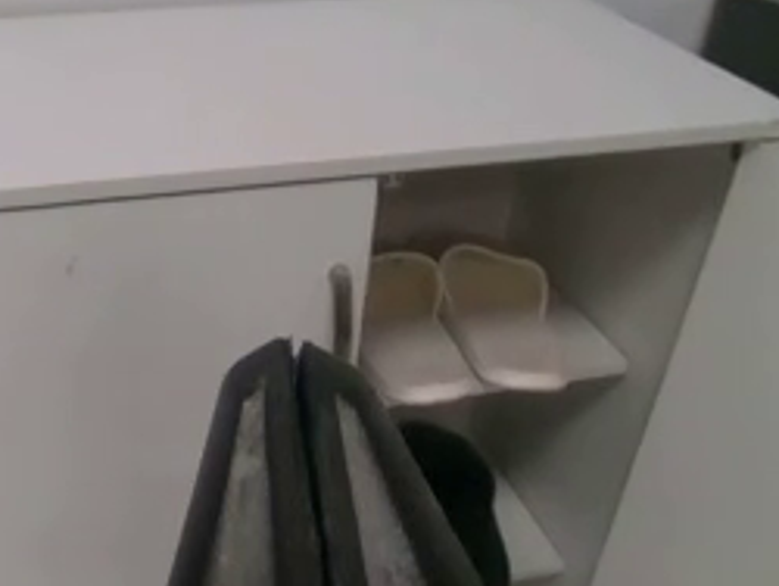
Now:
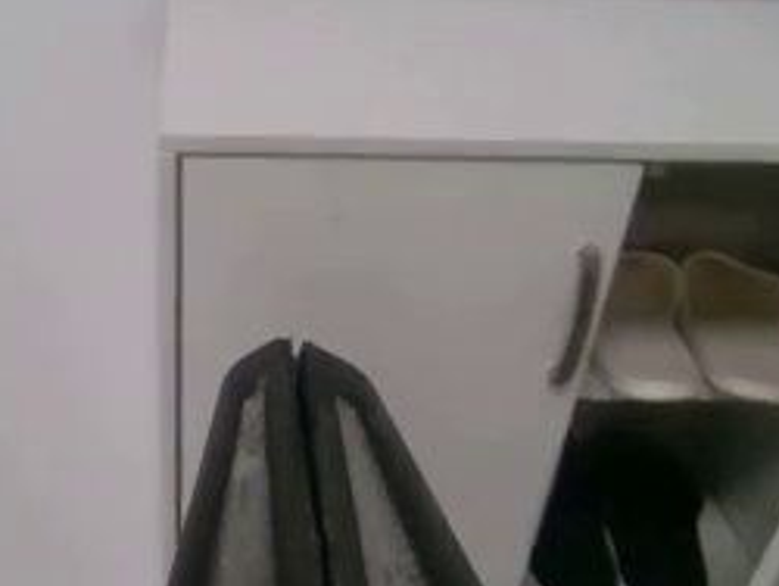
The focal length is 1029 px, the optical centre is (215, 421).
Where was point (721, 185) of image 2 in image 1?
[466, 176]
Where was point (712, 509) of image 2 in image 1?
[505, 493]
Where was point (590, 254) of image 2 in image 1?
[340, 273]
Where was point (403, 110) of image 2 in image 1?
[124, 145]
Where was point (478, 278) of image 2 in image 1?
[230, 311]
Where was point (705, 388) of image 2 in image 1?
[477, 383]
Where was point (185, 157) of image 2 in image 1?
out of view
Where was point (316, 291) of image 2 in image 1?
[61, 346]
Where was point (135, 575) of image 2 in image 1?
out of view
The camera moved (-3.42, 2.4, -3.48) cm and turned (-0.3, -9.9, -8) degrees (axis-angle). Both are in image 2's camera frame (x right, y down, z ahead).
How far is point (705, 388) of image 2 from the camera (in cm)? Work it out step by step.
In image 1: (477, 383)
Lens distortion: small
Corrected for the turn = (477, 383) rotated by (0.3, 9.9, 8) degrees = (680, 427)
Disparity in y = 427 - 388 = 39 px
Pixels from centre = 427 - 421 = 6 px
Depth = (focal length × move down - pixels from centre × move ahead) / disparity = (1029 × 2.4 - 6 × (-3.48)) / 39 = (2469.6 - (-20.88)) / 39 = 2490.48 / 39 = 63.9 cm
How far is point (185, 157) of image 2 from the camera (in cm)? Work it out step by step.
In image 1: out of view, so can't triangulate
Estimated depth ≈ 46.8 cm
